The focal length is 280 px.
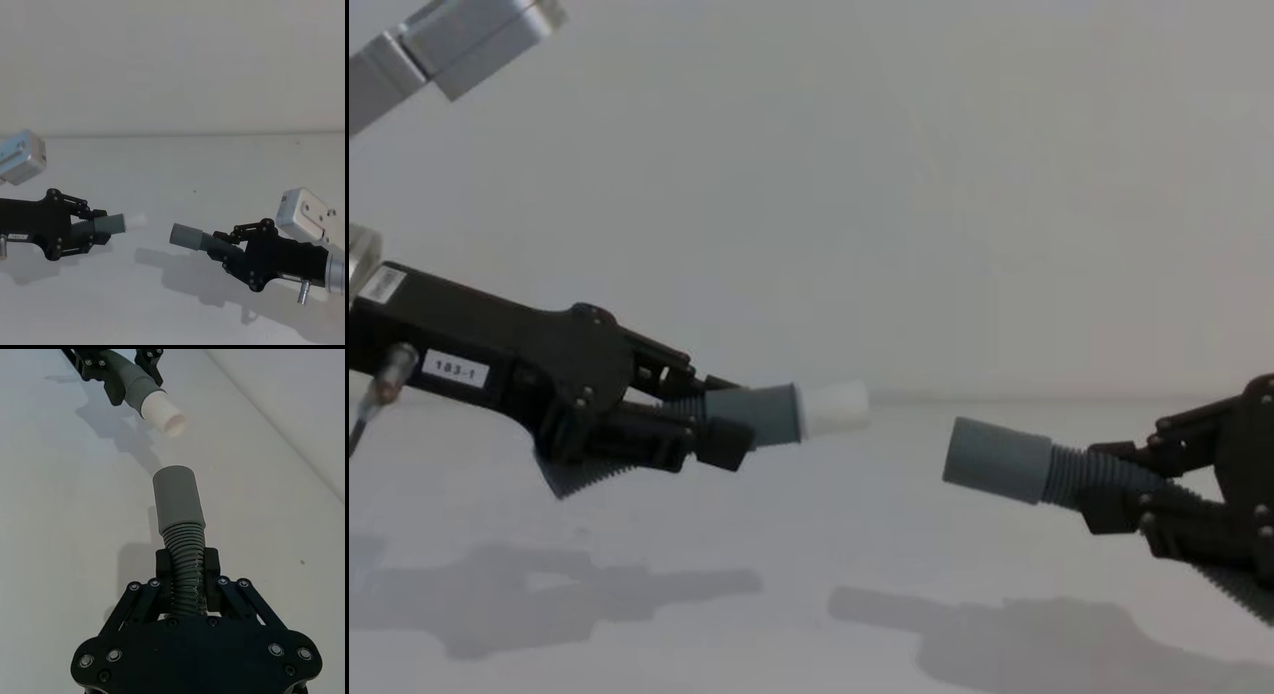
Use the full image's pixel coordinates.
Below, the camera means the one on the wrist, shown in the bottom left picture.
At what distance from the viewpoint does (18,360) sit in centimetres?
38.8

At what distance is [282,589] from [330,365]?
35.9 cm

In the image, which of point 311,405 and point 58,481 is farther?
point 311,405

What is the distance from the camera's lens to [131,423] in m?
0.376

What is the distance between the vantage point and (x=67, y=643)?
8.55 inches

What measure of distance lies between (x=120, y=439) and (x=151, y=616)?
0.270 m

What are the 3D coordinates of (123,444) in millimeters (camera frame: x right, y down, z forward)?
(-61, -95, 351)

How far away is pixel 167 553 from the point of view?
0.163m

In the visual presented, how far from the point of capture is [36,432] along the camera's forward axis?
325 mm

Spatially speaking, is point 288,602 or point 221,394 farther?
point 221,394

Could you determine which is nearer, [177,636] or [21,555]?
[177,636]

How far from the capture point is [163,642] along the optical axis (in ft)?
0.367

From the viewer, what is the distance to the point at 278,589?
306 mm

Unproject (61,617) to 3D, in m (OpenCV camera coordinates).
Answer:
(-0.088, 0.077, 0.225)

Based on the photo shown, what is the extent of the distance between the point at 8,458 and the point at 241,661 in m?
0.298

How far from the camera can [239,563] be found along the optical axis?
1.027 ft

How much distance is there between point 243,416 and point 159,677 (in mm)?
483
